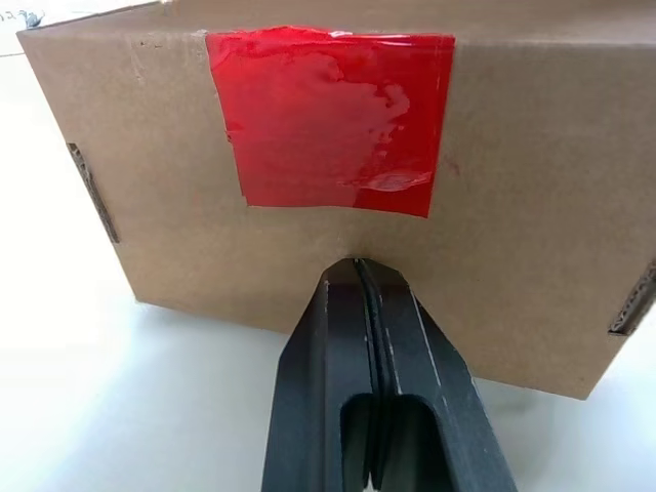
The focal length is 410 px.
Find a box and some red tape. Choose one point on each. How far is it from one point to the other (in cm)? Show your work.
Box: pixel (527, 260), depth ≈ 8.3 cm
Red tape: pixel (333, 115), depth ≈ 7.2 cm
Offset in the image plane ≈ 4.8 cm
Depth offset = 8.3 - 7.2 = 1.1 cm
Distance = √(offset in the image plane² + depth offset²) = √(4.8² + 1.1²) = 4.9 cm
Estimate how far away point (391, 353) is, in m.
0.062
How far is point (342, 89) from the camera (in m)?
0.070
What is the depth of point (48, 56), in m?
0.084
